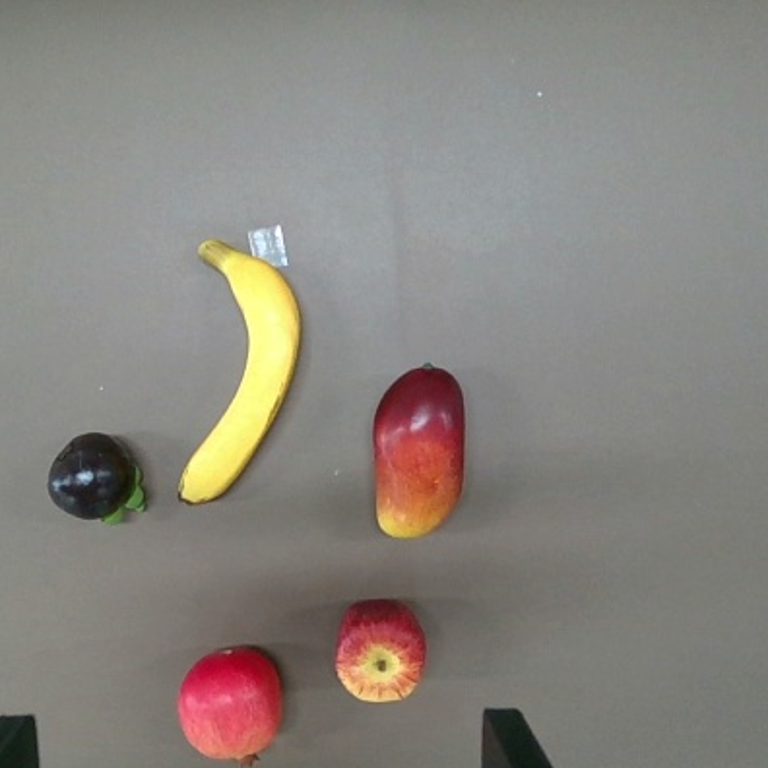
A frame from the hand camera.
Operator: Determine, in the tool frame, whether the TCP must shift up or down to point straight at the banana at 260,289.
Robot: Up.
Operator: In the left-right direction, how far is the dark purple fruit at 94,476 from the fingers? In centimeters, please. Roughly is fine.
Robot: Left: 14 cm.
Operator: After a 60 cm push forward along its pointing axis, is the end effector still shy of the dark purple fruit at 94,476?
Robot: No.
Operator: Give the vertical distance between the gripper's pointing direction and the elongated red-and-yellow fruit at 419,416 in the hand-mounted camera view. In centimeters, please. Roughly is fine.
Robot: Up: 5 cm.
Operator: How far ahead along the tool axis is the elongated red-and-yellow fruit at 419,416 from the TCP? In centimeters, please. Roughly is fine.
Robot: 34 cm.
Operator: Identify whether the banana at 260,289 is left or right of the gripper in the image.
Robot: Left.
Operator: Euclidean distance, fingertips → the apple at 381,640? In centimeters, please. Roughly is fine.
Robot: 37 cm.
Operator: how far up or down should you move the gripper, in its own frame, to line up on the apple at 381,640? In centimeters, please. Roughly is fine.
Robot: Down: 10 cm.
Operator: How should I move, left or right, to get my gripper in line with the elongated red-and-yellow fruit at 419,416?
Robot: Right.
